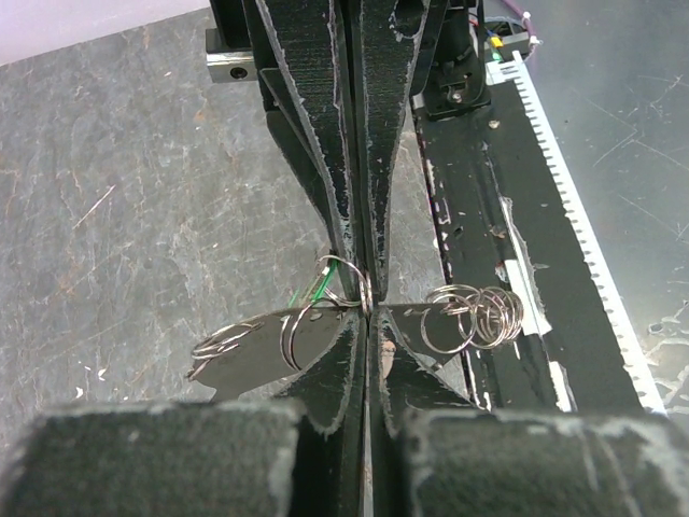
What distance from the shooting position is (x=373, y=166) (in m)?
0.12

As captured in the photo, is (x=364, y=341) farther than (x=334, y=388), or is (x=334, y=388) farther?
(x=364, y=341)

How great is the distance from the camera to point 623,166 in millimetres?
409

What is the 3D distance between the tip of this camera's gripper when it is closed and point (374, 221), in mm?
35

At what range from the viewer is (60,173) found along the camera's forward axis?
62.1cm

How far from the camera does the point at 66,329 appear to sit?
0.49 m

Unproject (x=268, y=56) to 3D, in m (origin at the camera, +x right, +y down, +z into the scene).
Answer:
(-0.023, -0.062, 0.145)

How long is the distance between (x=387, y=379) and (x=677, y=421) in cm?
31.5

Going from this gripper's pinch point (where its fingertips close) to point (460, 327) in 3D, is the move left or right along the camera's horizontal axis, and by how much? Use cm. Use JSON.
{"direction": "right", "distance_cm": 3.7}

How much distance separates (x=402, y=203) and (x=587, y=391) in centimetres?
23.3

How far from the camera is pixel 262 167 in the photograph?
532mm

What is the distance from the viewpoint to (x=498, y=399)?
1.122 ft

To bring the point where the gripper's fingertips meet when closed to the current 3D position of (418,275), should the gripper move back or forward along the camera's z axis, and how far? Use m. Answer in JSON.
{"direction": "forward", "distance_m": 0.263}

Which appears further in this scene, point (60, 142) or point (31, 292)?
point (60, 142)

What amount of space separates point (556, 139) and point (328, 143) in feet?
1.30

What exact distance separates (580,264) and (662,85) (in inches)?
8.92

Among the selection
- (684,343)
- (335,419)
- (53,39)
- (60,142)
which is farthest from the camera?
(53,39)

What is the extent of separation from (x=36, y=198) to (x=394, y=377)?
2.166 feet

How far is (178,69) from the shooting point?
0.68 meters

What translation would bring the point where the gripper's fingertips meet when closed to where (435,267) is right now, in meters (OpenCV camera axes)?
(0.074, -0.011, 0.262)

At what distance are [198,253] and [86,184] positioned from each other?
21.7cm

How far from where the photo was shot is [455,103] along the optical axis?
1.598 ft

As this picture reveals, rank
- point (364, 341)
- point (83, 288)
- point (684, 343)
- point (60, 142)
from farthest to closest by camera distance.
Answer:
point (60, 142)
point (83, 288)
point (684, 343)
point (364, 341)

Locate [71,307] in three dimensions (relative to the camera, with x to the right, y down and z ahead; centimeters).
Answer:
(-28.3, 5.1, 50.0)

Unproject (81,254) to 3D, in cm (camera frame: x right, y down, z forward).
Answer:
(-29.2, -0.4, 53.6)

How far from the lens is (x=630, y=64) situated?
1.530ft
